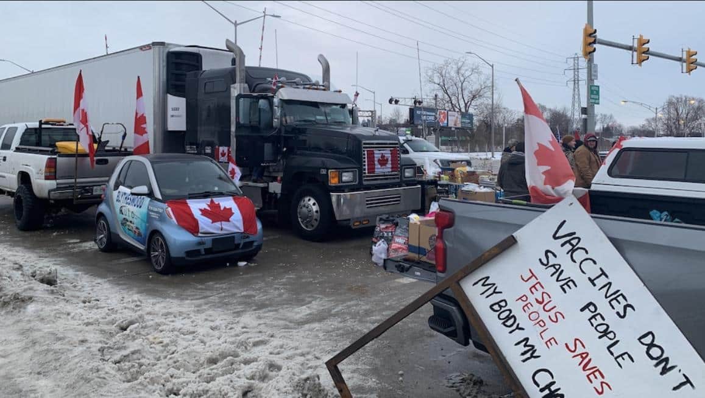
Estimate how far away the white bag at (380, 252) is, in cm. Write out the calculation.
Edges: (381, 239), (378, 266)
True size ≈ 39.0 cm
Apparent size = √((381 - 378)² + (266 - 239)²) = 27 px
Focal length ≈ 580 px
Distance = focal length · true size / apparent size = 580 · 39.0 / 27 = 837.8 cm
